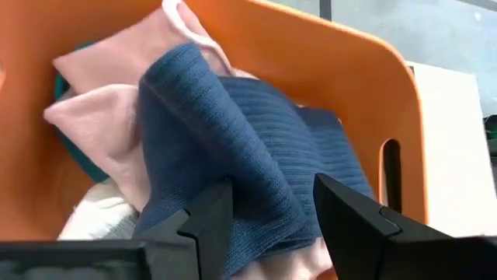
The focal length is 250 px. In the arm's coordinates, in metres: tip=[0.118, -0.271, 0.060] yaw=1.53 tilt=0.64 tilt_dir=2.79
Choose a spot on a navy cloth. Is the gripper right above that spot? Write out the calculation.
Navy cloth: pixel (263, 186)
Spot straight below the gripper: (277, 182)
Offset right in the image ≈ -0.008 m
Offset up in the image ≈ -0.003 m
Image right, in the arm's axes = (cos(yaw), sin(yaw)) = (cos(1.53), sin(1.53)) = (0.041, 0.999)
Image up, in the arm's axes = (-sin(yaw), cos(yaw)) = (-0.999, 0.041)
Move = offset right × image right + offset up × image up = -0.008 × (0.041, 0.999) + (-0.003) × (-0.999, 0.041) = (0.003, -0.008) m
Target = tip + move = (0.118, -0.271) + (0.003, -0.008) = (0.121, -0.279) m
Length of the move = √(0.003² + (-0.008)²) = 0.009 m
Lined up (within 0.02 m)? 0.009 < 0.02, so yes
